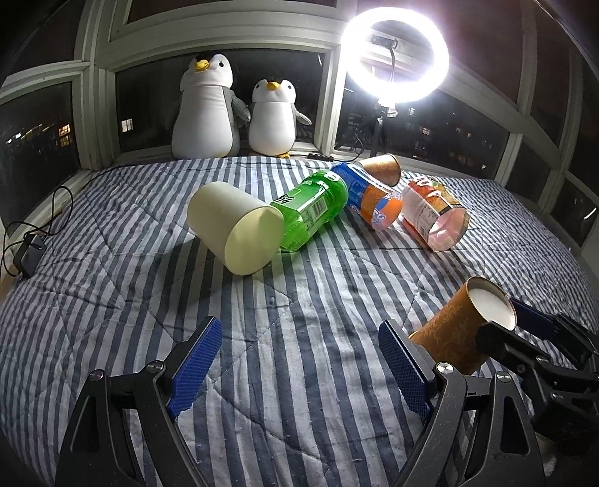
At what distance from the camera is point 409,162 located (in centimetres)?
67.4

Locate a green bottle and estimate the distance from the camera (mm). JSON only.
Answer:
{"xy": [311, 214], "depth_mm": 244}

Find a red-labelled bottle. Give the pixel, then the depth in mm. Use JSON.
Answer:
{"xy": [434, 214], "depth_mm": 266}

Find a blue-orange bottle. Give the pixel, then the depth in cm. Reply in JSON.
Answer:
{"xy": [371, 199], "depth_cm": 29.4}

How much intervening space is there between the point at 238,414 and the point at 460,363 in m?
0.152

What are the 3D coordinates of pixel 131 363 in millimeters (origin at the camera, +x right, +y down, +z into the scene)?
(-138, 88, 134)

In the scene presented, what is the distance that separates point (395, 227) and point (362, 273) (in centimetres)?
13.3

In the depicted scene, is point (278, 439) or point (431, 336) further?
point (431, 336)

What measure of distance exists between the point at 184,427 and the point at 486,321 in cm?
20.5

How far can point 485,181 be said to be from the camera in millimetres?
572

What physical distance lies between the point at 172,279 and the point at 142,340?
7.4cm

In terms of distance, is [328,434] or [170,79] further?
[170,79]

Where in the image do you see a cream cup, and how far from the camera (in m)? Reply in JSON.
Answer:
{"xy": [236, 229], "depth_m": 0.188}

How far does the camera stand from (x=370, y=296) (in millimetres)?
224

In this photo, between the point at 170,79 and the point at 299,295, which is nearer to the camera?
the point at 299,295

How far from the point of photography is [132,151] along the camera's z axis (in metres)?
0.532

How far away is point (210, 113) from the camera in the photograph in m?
0.417

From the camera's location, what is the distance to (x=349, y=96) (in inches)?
20.89

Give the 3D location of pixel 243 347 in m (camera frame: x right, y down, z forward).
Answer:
(-0.045, 0.073, 0.168)

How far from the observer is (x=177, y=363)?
0.071 m

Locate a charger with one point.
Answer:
[30, 255]

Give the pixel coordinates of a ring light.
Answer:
(397, 56)

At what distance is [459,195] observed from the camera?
50.9cm
